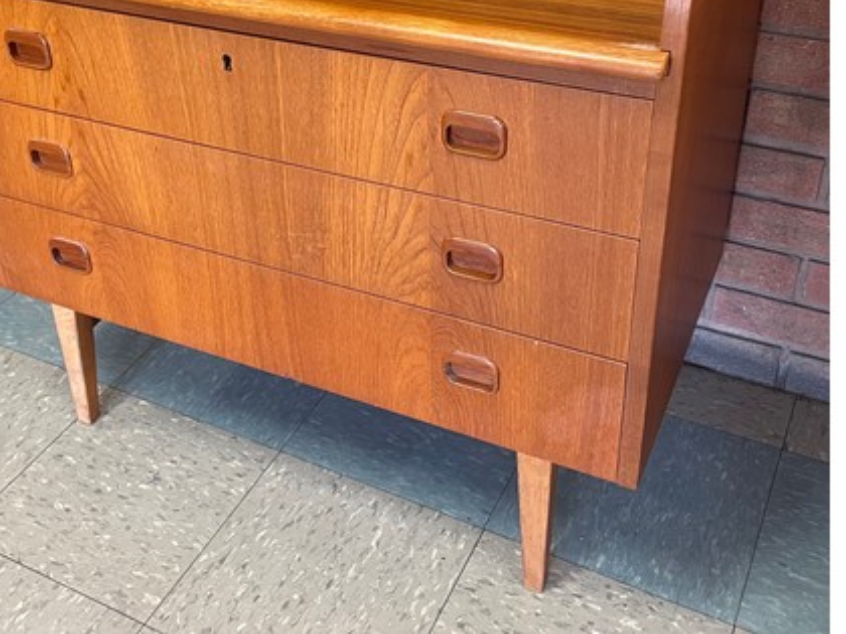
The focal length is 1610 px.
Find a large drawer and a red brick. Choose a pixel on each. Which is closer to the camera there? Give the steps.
Large drawer: pixel (305, 103), depth ≈ 172.8 cm
Red brick: pixel (772, 321), depth ≈ 217.8 cm
Comparison: 172.8 < 217.8
Closer: large drawer
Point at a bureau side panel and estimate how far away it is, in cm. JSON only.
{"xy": [712, 49], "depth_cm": 165.1}
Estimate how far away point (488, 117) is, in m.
1.632
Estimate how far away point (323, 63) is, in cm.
169.2
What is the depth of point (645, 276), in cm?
163.2
